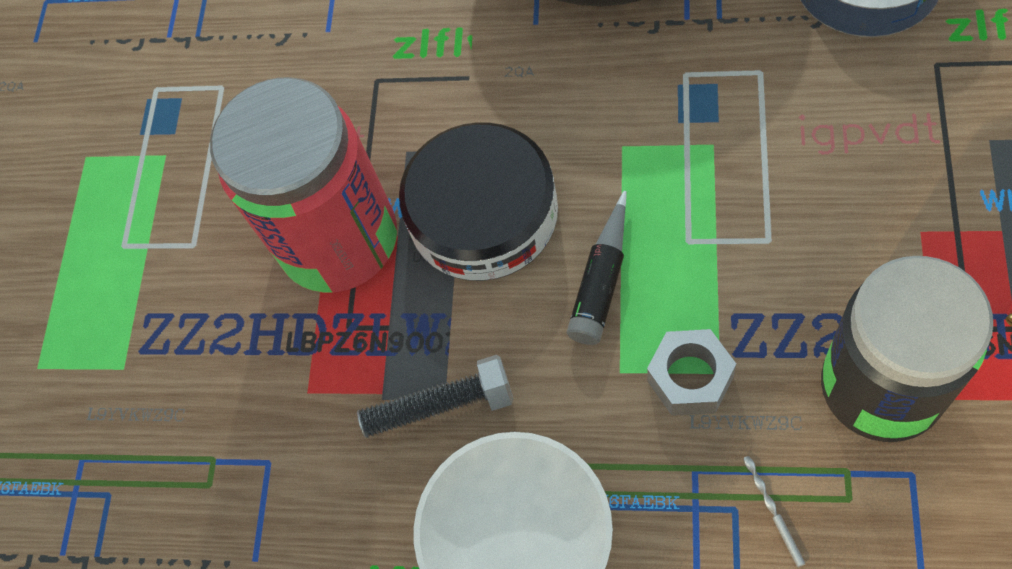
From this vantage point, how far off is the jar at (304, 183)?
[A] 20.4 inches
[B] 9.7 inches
A
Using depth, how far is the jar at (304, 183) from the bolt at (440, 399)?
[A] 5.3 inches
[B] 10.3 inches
A
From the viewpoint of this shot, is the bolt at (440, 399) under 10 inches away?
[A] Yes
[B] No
B
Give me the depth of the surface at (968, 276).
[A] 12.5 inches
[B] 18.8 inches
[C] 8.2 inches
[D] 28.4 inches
B
